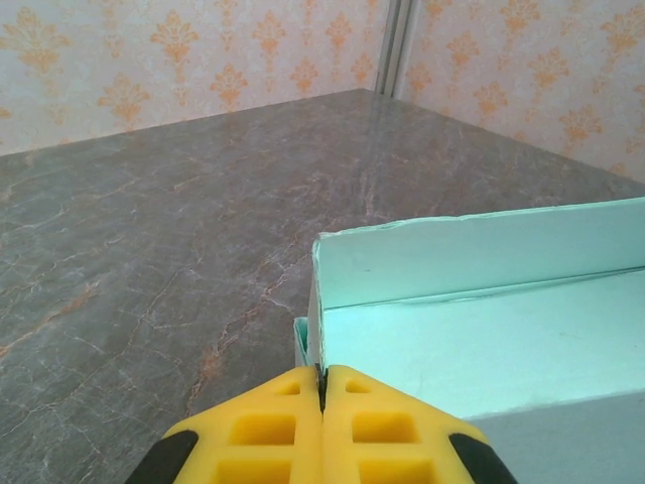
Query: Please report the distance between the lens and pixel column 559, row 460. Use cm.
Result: ~11.1 cm
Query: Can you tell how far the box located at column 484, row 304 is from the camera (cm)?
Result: ~11.5 cm
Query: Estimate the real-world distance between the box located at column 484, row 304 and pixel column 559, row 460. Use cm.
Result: ~4.8 cm
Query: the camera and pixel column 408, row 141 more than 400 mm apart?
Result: Yes
